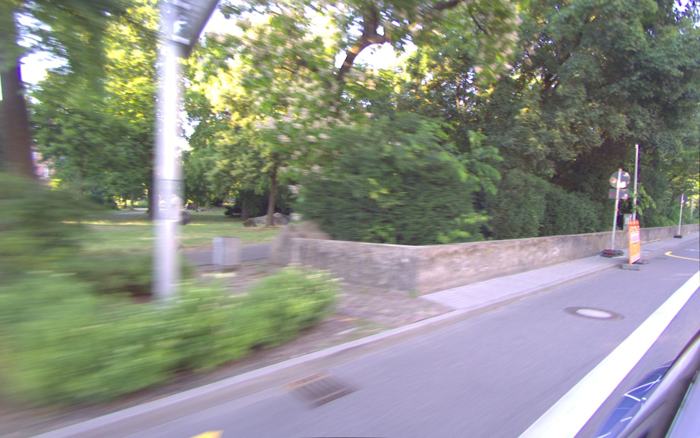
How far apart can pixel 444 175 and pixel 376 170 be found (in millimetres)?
1480

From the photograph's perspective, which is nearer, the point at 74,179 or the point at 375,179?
the point at 74,179

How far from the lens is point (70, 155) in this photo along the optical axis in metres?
21.4

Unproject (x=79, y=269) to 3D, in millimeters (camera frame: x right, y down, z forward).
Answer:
(-3330, 658, 4530)

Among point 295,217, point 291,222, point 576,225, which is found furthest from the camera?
point 576,225

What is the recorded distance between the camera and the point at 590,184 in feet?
56.0

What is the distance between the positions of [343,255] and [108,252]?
392 cm

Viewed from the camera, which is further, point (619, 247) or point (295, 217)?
point (619, 247)

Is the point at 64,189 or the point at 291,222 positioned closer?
the point at 64,189

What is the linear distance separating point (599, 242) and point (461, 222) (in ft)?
25.5

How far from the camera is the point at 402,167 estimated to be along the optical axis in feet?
24.5

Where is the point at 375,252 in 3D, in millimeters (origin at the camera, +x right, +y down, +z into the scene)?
(534, 629, 6376)

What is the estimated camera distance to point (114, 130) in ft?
71.7

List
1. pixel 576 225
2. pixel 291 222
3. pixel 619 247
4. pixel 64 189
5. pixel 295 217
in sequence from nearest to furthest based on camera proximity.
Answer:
pixel 64 189 → pixel 291 222 → pixel 295 217 → pixel 619 247 → pixel 576 225

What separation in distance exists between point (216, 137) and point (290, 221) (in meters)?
14.8

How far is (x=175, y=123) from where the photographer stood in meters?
4.26

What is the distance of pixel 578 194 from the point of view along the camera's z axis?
50.4 ft

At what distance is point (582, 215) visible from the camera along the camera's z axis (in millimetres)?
14867

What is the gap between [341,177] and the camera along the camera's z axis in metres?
8.03

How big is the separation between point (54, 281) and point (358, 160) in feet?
18.9

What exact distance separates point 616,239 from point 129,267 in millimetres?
14768

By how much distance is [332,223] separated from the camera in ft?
26.5

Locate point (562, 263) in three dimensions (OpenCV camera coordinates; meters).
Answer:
(6.04, 1.31, 10.06)
